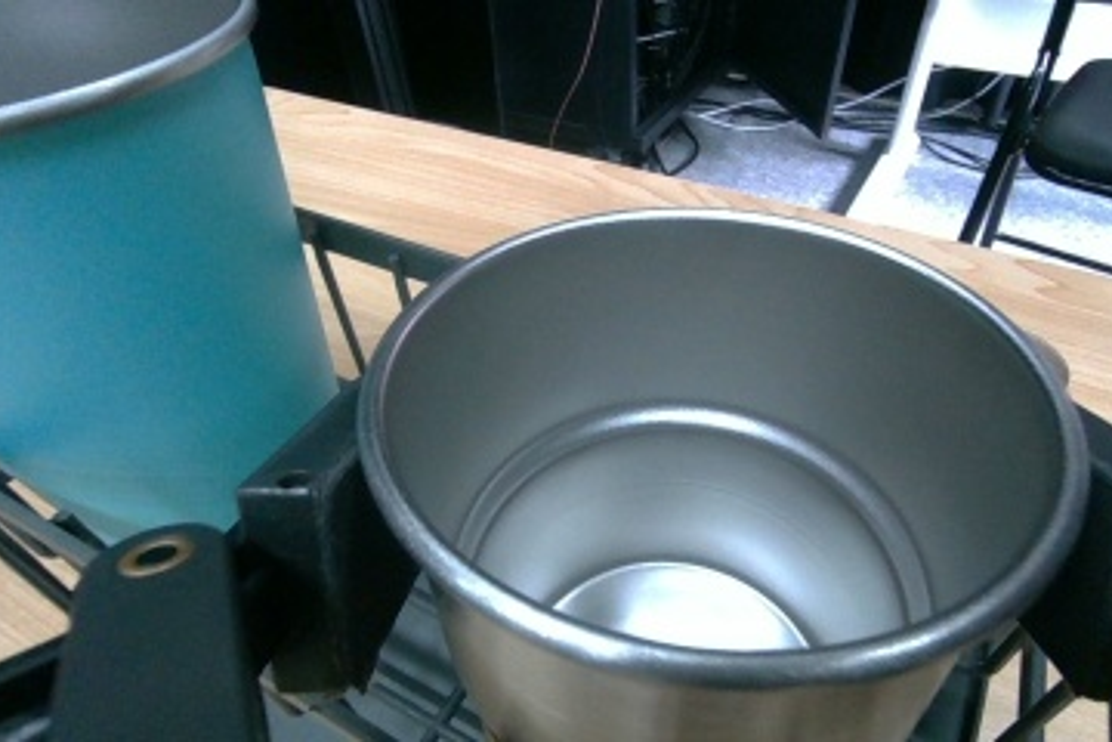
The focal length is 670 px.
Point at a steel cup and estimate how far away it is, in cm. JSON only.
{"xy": [721, 465], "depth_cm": 13.0}
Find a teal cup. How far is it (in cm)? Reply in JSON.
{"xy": [112, 292], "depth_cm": 9.9}
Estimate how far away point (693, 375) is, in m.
0.12
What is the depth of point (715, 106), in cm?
198.3
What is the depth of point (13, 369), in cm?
10.0
